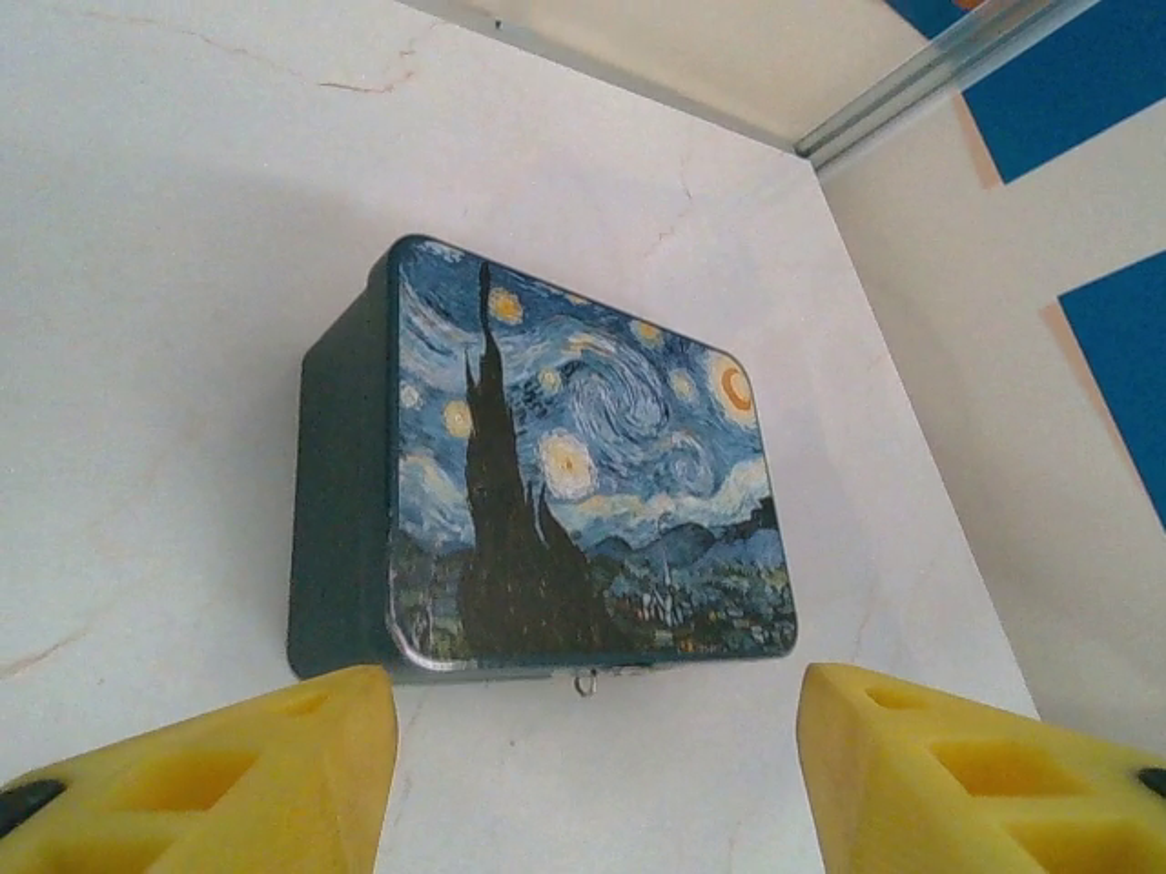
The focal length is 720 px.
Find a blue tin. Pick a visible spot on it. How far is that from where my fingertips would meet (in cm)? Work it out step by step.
Where the fingertips would meet: pixel (596, 702), depth ≈ 9.4 cm
Blue tin: pixel (567, 474), depth ≈ 22.4 cm
Ahead = object depth − fingertip depth = 22.4 − 9.4 = 13.0 cm
Right of the fingertips ≈ -0.7 cm
Down from the fingertips ≈ -2.3 cm
Distance = √(ahead² + right² + down²) = √(13.0² + (-0.7)² + (-2.3)²) = 13.2 cm
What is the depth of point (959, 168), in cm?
64.8
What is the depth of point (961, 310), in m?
0.656
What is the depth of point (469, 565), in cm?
19.0
